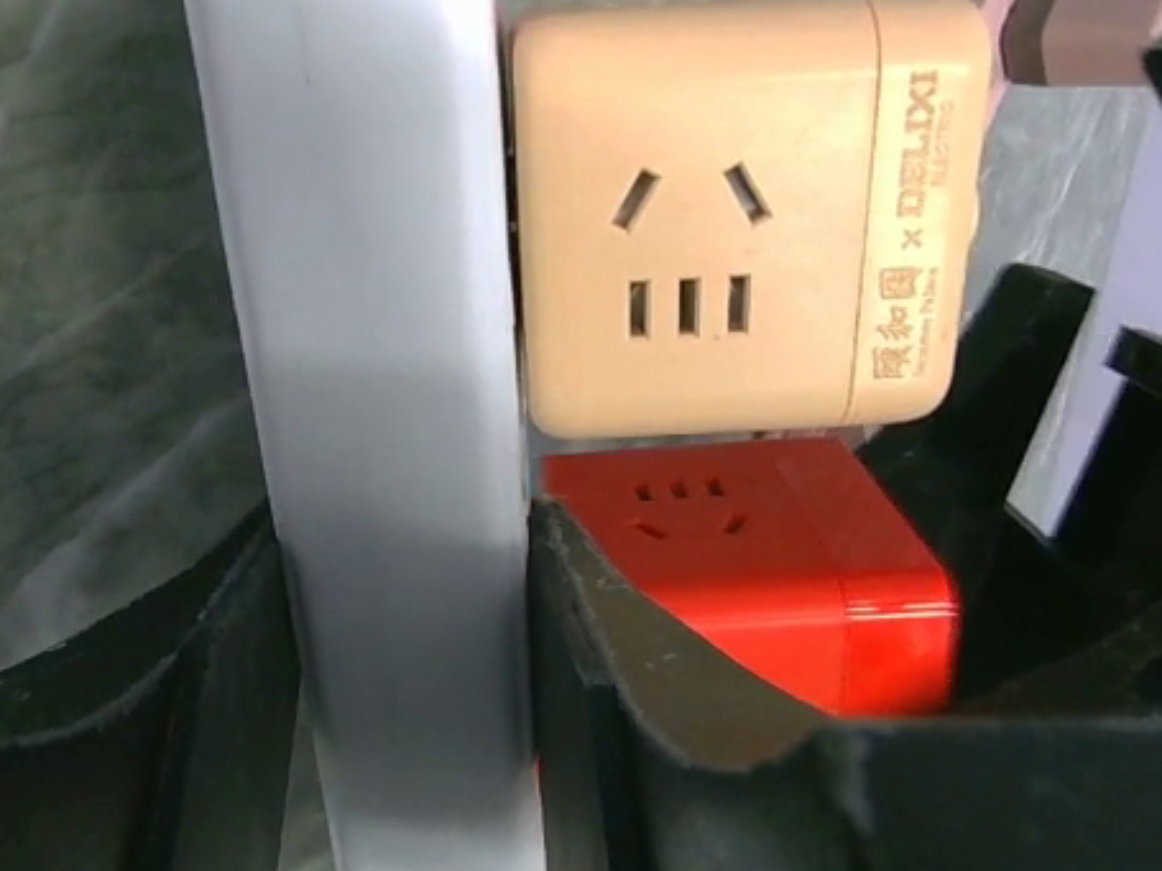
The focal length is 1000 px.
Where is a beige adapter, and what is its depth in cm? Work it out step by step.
Location: (747, 174)
Opposite edges: (750, 2), (766, 431)
Apparent size = √((766 − 750)² + (431 − 2)²) = 429 px
Real size ≈ 5.5 cm
Depth = focal length × real size / apparent size = 1000 × 5.5 / 429 = 12.8 cm
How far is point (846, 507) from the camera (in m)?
0.164
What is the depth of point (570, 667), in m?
0.089
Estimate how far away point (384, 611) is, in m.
0.122
